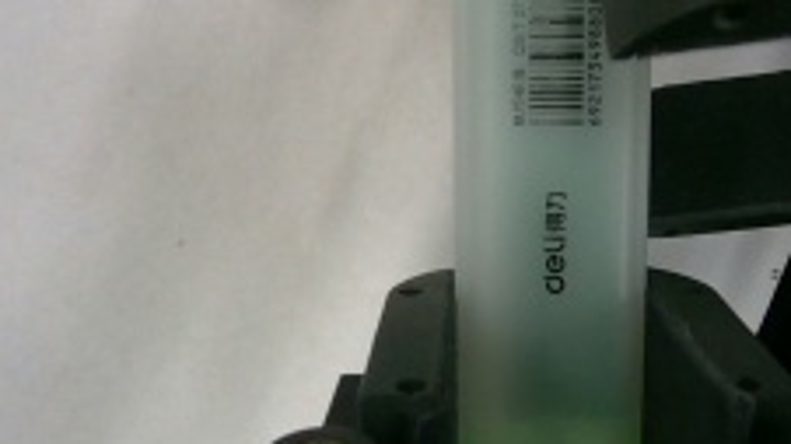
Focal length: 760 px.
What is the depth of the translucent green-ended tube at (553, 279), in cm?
8.4
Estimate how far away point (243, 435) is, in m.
0.17
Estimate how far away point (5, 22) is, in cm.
15.6
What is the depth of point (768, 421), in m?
0.07
